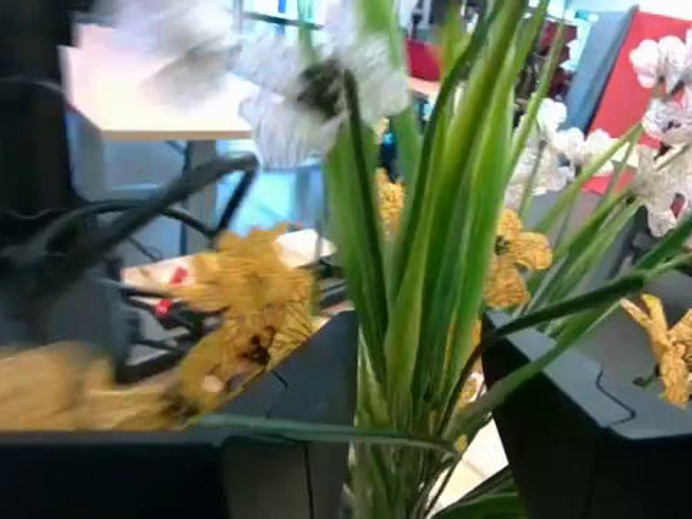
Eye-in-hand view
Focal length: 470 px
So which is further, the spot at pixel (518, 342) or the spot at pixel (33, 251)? spot at pixel (33, 251)
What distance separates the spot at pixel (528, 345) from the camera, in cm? 8.3
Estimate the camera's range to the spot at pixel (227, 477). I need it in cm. 3.7
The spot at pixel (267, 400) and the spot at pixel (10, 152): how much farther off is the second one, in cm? 13.3
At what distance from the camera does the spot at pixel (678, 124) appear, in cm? 16.7
